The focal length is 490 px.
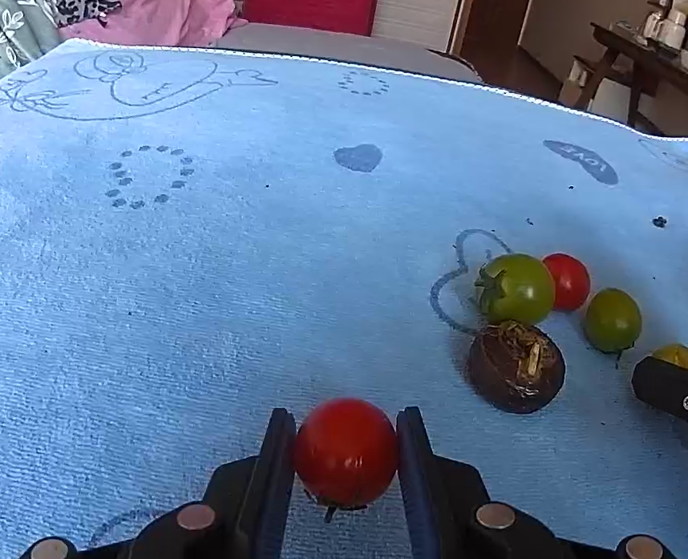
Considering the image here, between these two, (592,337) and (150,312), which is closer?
(150,312)

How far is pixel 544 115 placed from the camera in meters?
0.471

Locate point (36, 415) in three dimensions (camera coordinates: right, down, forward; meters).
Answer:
(-0.103, 0.044, 0.137)

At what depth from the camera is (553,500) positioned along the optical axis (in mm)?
149

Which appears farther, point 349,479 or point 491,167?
point 491,167

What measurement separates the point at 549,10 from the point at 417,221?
5002mm

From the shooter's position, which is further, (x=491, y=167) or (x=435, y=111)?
(x=435, y=111)

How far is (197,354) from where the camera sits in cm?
17.2

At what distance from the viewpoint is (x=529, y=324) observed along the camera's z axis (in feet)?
0.653

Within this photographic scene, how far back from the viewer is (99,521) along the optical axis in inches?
4.64

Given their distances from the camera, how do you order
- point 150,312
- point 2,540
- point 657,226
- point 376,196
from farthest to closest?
point 657,226 → point 376,196 → point 150,312 → point 2,540

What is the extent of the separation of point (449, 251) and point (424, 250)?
1.4 cm

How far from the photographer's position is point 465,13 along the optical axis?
2.992 metres

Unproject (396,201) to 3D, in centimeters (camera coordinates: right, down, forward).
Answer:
(3.0, -4.4, 27.7)

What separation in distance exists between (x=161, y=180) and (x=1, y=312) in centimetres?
11.7

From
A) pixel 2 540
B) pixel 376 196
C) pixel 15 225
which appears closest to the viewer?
pixel 2 540

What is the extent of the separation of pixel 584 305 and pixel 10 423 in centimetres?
25.9

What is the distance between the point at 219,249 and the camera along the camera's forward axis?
218mm

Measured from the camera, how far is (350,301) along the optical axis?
0.208 metres

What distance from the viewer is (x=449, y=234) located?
26.1 cm

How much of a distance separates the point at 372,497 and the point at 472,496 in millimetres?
34

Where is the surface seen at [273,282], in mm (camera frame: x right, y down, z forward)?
(-30, 1, 208)

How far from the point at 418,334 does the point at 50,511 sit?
0.152 meters
